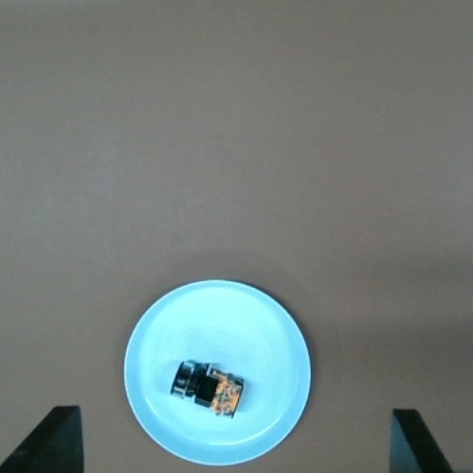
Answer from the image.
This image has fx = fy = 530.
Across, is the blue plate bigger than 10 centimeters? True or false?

True.

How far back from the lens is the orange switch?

50.6 centimeters.

